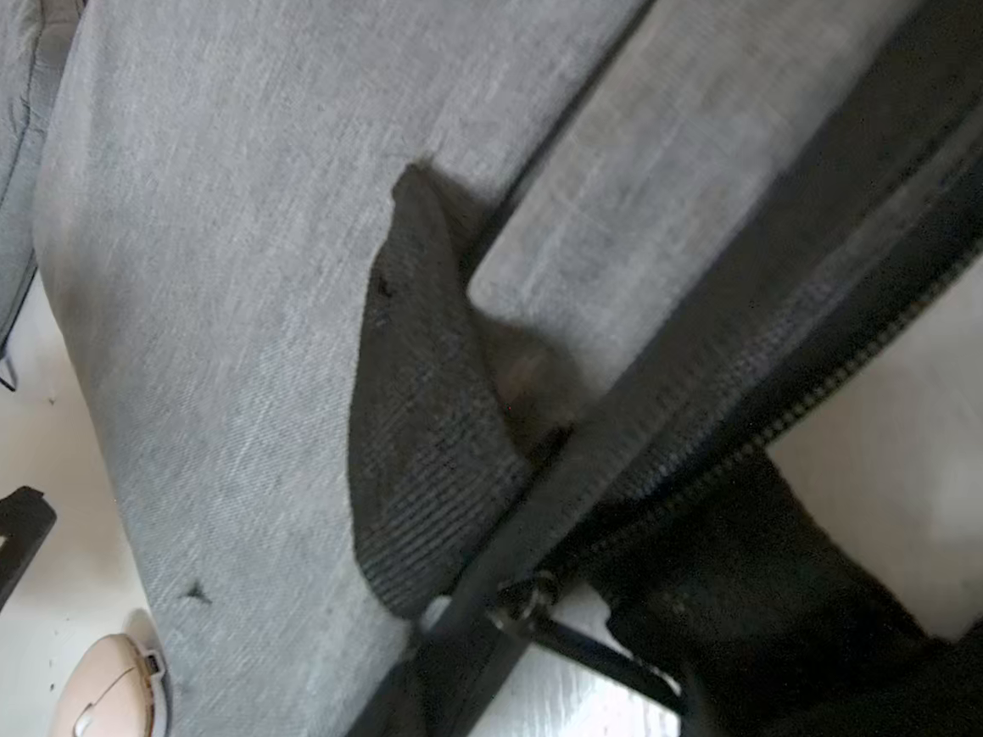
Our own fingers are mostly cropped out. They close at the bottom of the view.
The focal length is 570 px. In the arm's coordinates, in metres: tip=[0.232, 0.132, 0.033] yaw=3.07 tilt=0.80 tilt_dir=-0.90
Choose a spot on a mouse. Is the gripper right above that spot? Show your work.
Mouse: at (108, 727)
Where the gripper would land: (528, 703)
Error right in the image ≈ -0.229 m
Error up in the image ≈ -0.073 m
Image right, in the arm's axes = (cos(yaw), sin(yaw)) = (cos(3.07), sin(3.07)) = (-0.997, 0.072)
Image up, in the arm's axes = (-sin(yaw), cos(yaw)) = (-0.072, -0.997)
Move = error right * image right + error up * image up = -0.229 * (-0.997, 0.072) + (-0.073) * (-0.072, -0.997) = (0.234, 0.056) m
New position = tip + move = (0.232, 0.132) + (0.234, 0.056) = (0.466, 0.188) m
Distance to move = sqrt(0.234^2 + 0.056^2) = 0.241 m
Lined up (within 0.02 m)? 0.241 >= 0.02, so no
